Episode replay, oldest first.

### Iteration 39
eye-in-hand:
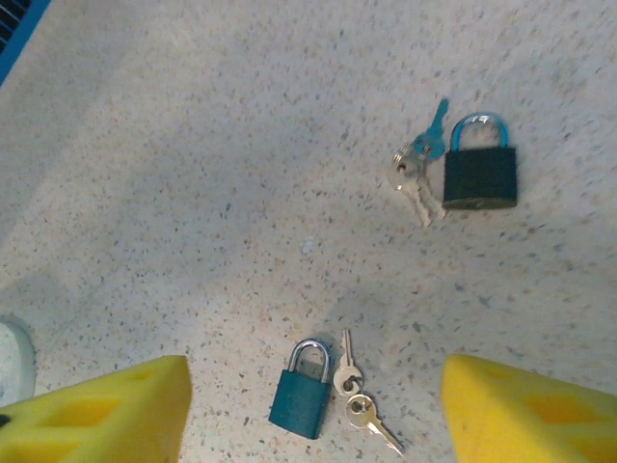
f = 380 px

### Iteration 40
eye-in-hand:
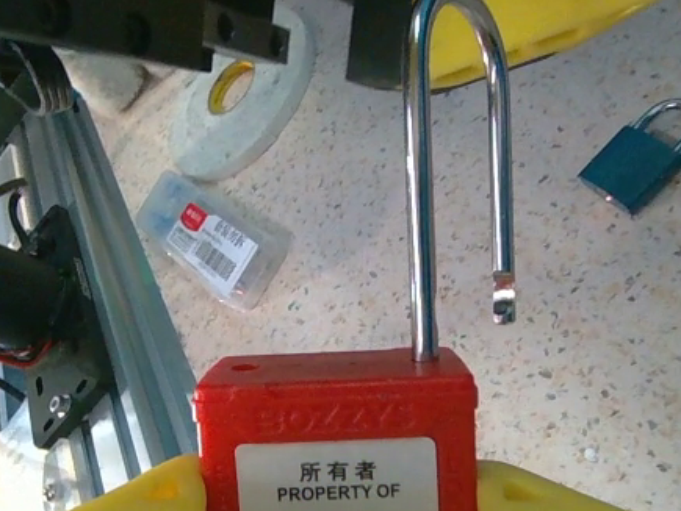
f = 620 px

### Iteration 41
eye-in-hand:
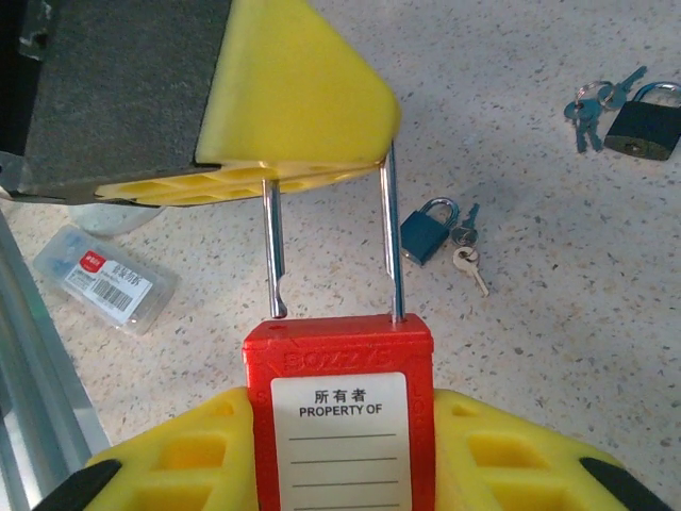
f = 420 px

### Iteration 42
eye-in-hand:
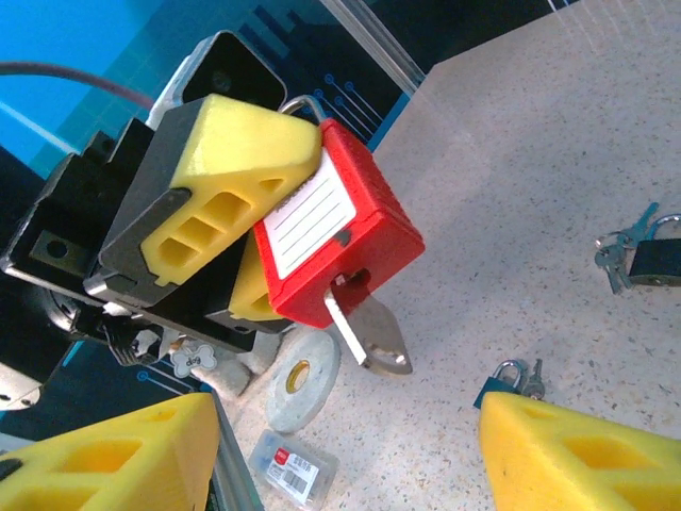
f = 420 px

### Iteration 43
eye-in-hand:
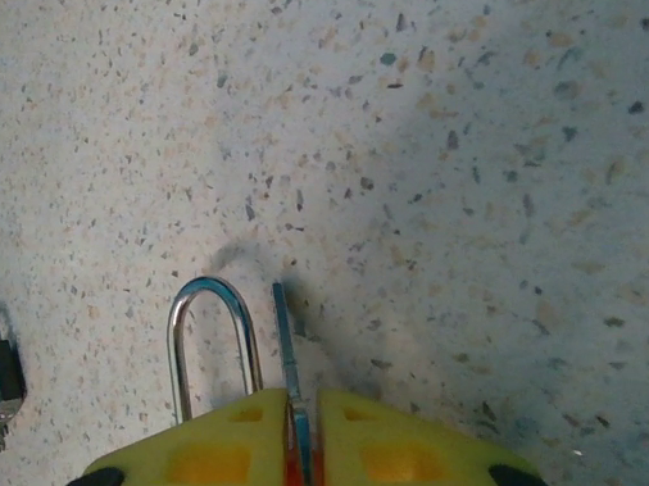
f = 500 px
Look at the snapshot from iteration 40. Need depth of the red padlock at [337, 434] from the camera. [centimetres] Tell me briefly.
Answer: Roughly 7.4 centimeters.
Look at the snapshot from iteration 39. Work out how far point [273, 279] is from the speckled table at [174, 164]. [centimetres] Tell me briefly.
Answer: About 12.7 centimeters apart.
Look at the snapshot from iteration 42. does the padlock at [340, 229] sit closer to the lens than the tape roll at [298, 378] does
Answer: yes
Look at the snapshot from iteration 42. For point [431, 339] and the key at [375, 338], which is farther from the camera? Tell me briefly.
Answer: Point [431, 339].
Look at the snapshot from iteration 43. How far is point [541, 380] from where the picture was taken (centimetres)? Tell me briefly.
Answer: Around 8.0 centimeters.
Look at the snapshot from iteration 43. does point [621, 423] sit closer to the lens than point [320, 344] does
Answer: yes
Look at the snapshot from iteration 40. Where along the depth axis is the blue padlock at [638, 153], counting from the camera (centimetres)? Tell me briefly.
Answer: Roughly 20.9 centimeters from the viewpoint.
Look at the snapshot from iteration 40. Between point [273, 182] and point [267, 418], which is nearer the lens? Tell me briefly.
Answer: Closer: point [267, 418]
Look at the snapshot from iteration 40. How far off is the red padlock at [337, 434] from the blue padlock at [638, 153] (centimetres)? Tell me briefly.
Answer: Around 17.8 centimeters, point to point.
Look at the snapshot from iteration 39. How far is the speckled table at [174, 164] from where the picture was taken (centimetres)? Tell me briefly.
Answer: Roughly 27.6 centimeters.
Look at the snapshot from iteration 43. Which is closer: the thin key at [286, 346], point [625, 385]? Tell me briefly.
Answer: Point [625, 385] is nearer.
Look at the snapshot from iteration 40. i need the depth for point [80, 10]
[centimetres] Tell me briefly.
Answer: Its depth is about 8.9 centimeters.
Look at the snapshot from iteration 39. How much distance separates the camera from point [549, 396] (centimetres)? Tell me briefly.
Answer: Roughly 7.0 centimeters from the viewpoint.
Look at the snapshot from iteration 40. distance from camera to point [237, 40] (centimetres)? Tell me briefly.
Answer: The depth is 13.7 centimeters.
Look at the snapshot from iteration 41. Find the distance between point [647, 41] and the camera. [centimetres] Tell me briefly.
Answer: Close to 26.0 centimeters.
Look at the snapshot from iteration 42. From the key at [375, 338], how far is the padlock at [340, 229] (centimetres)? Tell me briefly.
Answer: Close to 2.6 centimeters.
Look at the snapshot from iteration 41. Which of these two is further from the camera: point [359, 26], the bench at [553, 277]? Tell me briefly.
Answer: Point [359, 26] sits farther back.
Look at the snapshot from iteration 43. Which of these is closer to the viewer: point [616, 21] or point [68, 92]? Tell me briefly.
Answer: That would be point [616, 21].
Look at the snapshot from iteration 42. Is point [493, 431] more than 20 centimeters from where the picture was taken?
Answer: no
